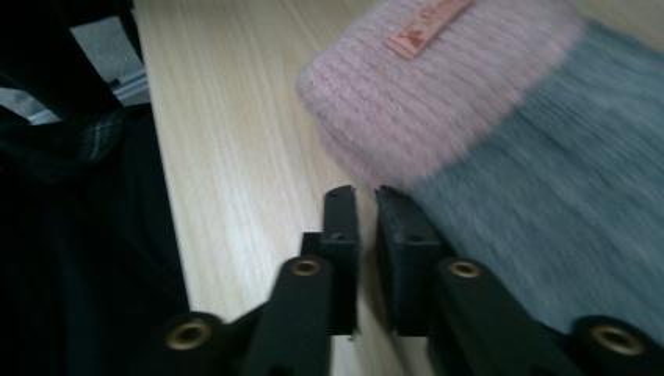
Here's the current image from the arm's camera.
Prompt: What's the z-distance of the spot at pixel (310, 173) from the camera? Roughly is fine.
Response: 0.13 metres

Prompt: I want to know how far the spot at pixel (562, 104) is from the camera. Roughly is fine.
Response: 0.10 metres

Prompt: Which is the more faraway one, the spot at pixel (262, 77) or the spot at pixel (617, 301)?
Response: the spot at pixel (262, 77)

